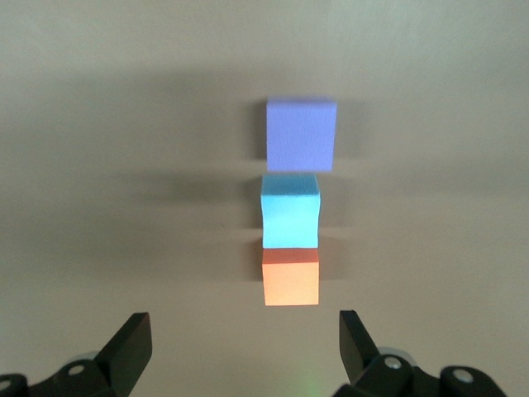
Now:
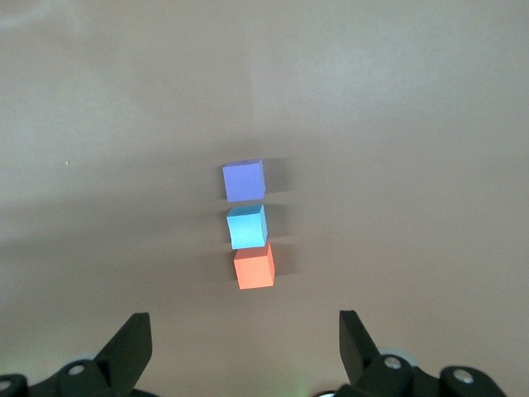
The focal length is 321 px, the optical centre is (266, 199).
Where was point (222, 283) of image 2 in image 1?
[232, 283]
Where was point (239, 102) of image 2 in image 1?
out of view
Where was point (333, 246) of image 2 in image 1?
[411, 247]
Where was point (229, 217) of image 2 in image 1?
[267, 197]
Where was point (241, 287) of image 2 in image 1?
[268, 302]
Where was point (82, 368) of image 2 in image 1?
on the gripper
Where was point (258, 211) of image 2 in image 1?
[315, 190]
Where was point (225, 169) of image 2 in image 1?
[271, 110]
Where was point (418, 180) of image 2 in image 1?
out of view
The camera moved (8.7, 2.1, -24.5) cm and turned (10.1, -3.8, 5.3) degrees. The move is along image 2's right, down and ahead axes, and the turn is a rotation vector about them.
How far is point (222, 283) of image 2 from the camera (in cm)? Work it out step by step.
In image 1: (232, 283)
Lens distortion: small
With the camera's turn undone = (232, 283) rotated by (-10.1, 3.8, -5.3) degrees = (263, 349)
Shift in y = 349 - 283 = 66 px
Pixels from centre = 349 - 199 = 150 px
Depth = (focal length · move down - pixels from centre · move ahead) / shift = (321 · 2.1 - 150 · (-24.5)) / 66 = (674.1 - (-3675)) / 66 = 4349.1 / 66 = 65.9 cm
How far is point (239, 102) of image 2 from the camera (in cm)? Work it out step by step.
In image 1: out of view, so can't triangulate
Estimated depth ≈ 55.6 cm
